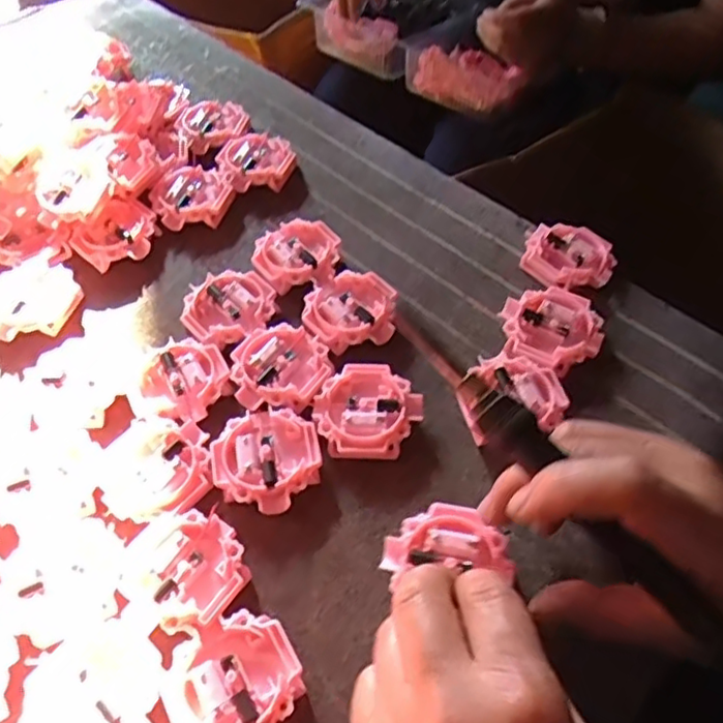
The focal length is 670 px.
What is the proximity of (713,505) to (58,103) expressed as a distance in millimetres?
473

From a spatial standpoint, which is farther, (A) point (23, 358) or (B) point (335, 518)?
(A) point (23, 358)

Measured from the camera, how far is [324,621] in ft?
0.961

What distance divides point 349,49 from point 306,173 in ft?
1.604

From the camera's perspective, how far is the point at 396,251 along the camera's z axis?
42.7 cm

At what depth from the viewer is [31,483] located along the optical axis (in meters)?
0.326

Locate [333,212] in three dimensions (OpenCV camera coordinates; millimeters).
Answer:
(-19, -101, 450)

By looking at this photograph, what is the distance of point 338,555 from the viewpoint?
31.0cm

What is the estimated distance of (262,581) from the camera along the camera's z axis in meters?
0.304

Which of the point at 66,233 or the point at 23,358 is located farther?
the point at 66,233

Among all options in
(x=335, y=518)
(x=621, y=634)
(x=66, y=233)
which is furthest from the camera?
(x=66, y=233)

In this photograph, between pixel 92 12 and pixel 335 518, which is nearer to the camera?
pixel 335 518

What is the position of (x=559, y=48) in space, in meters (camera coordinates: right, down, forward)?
(0.252, -0.400, 0.850)

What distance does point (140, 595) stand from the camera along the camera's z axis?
292 millimetres

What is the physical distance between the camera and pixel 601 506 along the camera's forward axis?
0.226 meters

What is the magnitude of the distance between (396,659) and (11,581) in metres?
0.181

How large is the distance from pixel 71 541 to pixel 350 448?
136mm

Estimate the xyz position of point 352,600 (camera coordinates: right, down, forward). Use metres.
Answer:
(-0.004, 0.107, 0.298)

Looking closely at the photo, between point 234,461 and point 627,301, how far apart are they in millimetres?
243

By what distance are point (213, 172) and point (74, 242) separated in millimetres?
104

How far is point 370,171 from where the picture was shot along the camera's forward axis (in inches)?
18.70

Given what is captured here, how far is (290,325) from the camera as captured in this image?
375mm

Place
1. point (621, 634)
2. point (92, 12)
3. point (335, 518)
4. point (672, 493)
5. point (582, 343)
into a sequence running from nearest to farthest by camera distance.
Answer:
1. point (672, 493)
2. point (621, 634)
3. point (335, 518)
4. point (582, 343)
5. point (92, 12)
